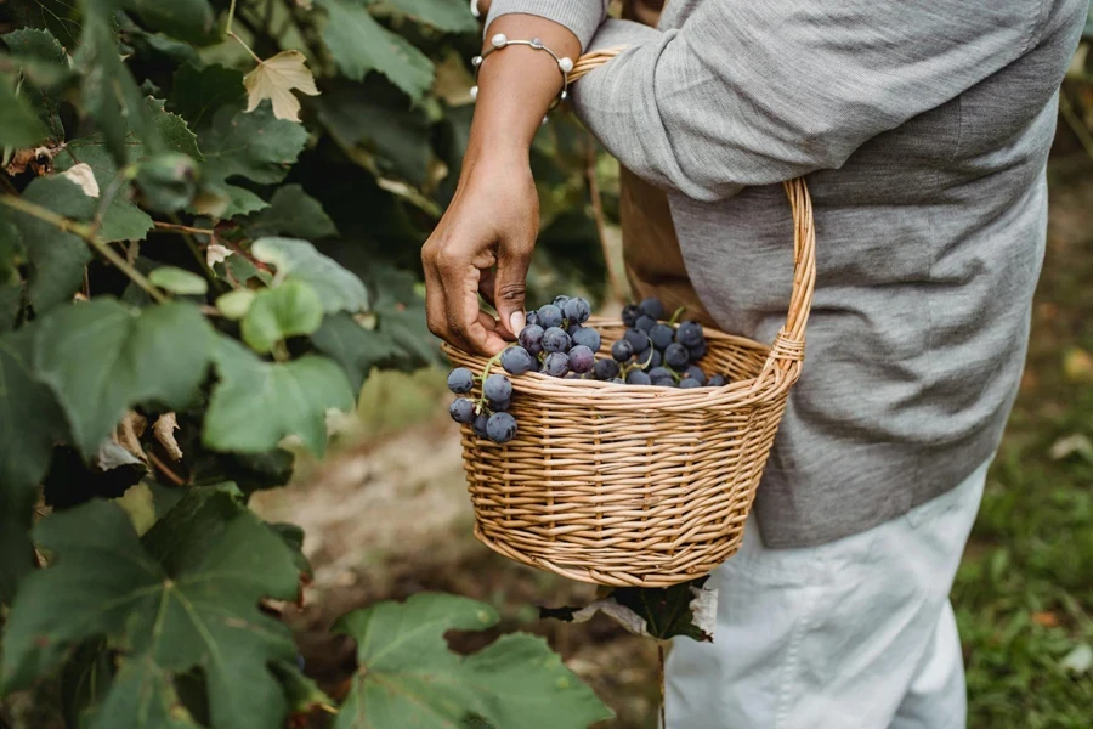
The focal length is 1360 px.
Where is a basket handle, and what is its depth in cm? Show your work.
Position in the image: (802, 246)
Opposite edges: (617, 46), (802, 360)
Size in the image = sqrt((802 - 617)^2 + (360 - 46)^2) = 364 px
Real size: about 27.3 cm
Distance from the camera = focal length * real size / size in the image = 1360 * 27.3 / 364 = 102.0 cm
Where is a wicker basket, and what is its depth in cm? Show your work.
Position in the image: (639, 453)
Opposite edges: (493, 548), (803, 344)
Size in the image = sqrt((803 - 493)^2 + (548 - 344)^2) = 371 px
Real size: about 27.7 cm
Distance from the camera = focal length * real size / size in the image = 1360 * 27.7 / 371 = 101.5 cm
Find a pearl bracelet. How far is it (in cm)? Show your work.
Position in the image: (531, 44)
Opposite edges: (475, 56), (568, 75)
Size in the image = sqrt((568 - 475)^2 + (75 - 56)^2) = 95 px
Real size: about 7.6 cm
Distance from the camera = focal length * real size / size in the image = 1360 * 7.6 / 95 = 108.8 cm
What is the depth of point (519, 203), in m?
1.026
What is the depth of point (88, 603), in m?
0.800
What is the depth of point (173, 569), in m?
0.861
